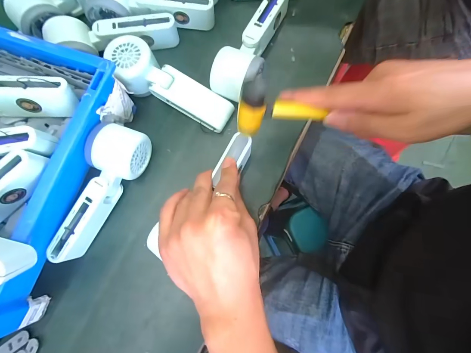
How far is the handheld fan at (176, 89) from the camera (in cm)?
33.2
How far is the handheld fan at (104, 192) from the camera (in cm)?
30.9
